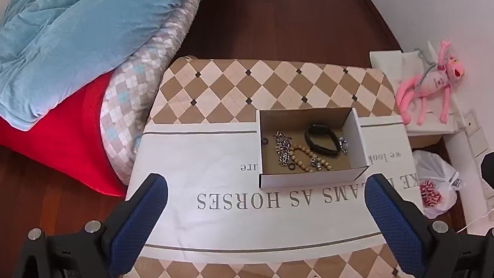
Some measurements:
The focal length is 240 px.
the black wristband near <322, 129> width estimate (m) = 0.08
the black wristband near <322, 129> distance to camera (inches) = 18
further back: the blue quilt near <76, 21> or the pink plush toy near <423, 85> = pink plush toy
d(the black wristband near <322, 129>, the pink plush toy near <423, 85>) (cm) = 68
